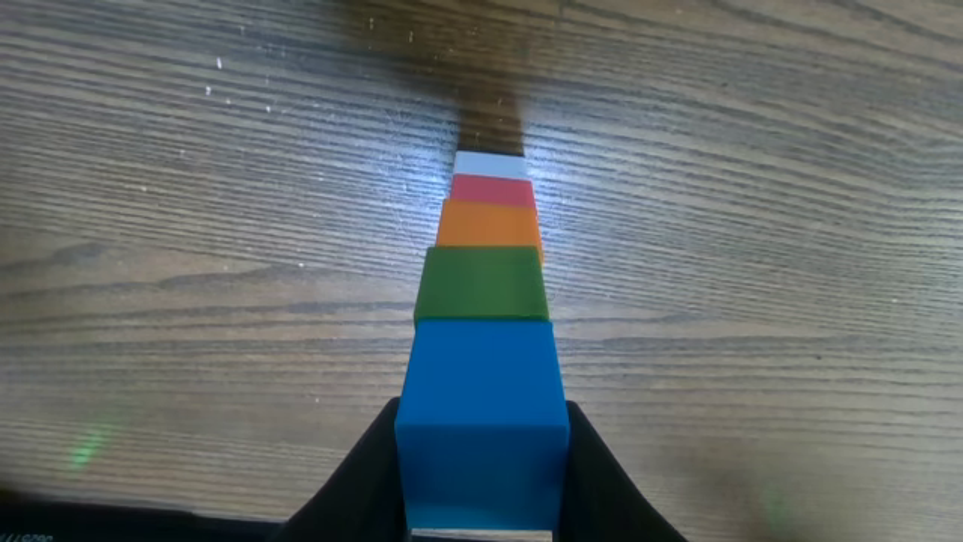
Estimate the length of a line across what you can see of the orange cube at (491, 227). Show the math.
Actual size ≈ 2.5 cm
Endpoints: (441, 220), (539, 235)
Apparent size = √((539 - 441)² + (235 - 220)²) = 99 px
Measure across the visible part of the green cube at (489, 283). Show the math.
Actual size ≈ 2.5 cm
Endpoints: (421, 285), (543, 282)
Apparent size = √((543 - 421)² + (285 - 282)²) = 122 px
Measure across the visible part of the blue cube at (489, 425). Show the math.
Actual size ≈ 2.6 cm
Endpoints: (396, 425), (568, 425)
Apparent size = 568 - 396 = 172 px
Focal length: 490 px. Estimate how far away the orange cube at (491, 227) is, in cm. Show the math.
Distance = focal length · actual size / apparent size = 490 · 2.5 / 99 = 12.4 cm
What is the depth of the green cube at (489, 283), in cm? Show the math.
Distance = focal length · actual size / apparent size = 490 · 2.5 / 122 = 10.0 cm
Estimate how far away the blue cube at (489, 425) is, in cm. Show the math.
Distance = focal length · actual size / apparent size = 490 · 2.6 / 172 = 7.4 cm
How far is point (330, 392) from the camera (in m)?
0.25
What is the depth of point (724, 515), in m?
0.31
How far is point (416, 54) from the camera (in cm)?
16.4
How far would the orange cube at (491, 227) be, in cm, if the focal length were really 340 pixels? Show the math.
Distance = focal length · actual size / apparent size = 340 · 2.5 / 99 = 8.6 cm
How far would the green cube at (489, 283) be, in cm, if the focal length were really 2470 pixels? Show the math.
Distance = focal length · actual size / apparent size = 2470 · 2.5 / 122 = 50.6 cm
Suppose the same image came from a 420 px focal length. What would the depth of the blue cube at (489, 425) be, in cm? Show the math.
Distance = focal length · actual size / apparent size = 420 · 2.6 / 172 = 6.3 cm
